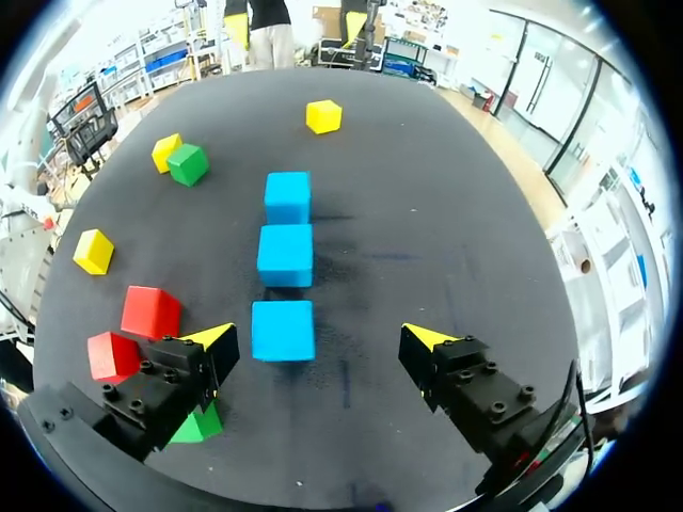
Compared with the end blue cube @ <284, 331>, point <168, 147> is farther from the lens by 8.0 centimetres.
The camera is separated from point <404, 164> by 22.6 centimetres.
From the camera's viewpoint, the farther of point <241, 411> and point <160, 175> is point <160, 175>.
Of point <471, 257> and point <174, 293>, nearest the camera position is point <174, 293>.
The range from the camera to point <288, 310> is 10.6 centimetres.
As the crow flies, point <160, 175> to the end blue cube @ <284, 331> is 23.3 centimetres.
